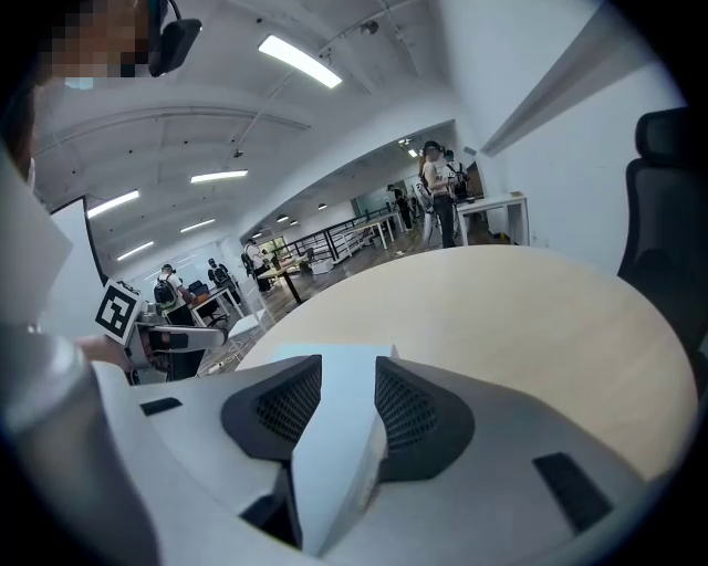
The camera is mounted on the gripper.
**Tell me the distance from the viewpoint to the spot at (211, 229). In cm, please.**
About 478 cm

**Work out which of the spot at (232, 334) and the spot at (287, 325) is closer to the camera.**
The spot at (287, 325)

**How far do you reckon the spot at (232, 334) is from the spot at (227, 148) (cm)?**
About 399 cm

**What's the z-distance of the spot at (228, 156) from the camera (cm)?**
About 221 cm

